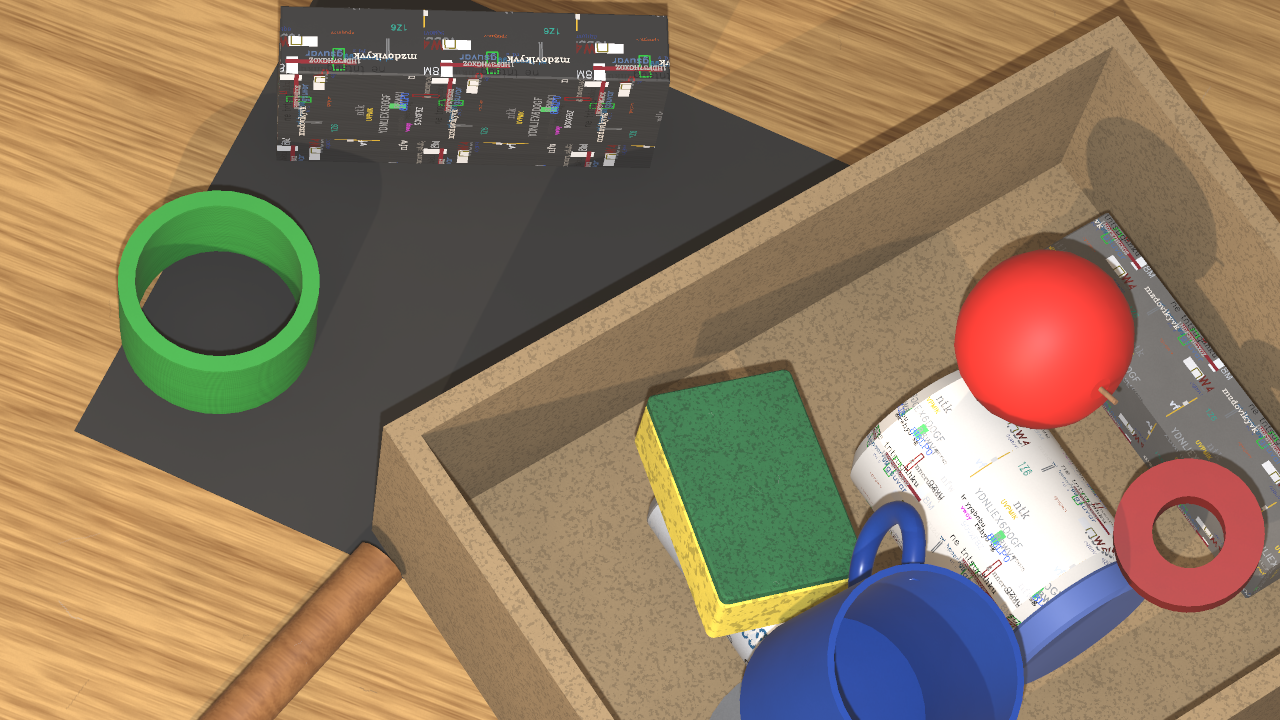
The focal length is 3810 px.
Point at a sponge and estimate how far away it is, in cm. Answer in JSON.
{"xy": [746, 500], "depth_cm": 165.7}
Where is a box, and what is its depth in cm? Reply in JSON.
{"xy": [470, 87], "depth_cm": 175.3}
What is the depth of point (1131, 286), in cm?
178.9
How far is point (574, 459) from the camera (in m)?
1.764
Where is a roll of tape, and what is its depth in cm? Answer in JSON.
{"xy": [225, 233], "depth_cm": 177.5}
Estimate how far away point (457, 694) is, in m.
1.714
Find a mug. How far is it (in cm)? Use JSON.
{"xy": [890, 644], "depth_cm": 166.0}
